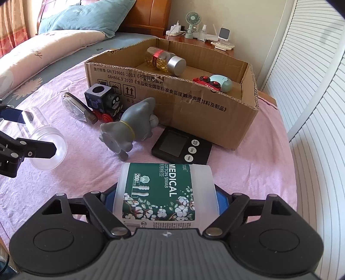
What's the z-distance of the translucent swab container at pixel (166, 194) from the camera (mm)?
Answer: 112 mm.
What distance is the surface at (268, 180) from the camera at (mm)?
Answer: 190 mm.
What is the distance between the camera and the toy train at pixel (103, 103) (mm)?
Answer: 197 mm.
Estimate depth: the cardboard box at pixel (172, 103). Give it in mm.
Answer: 192 mm.
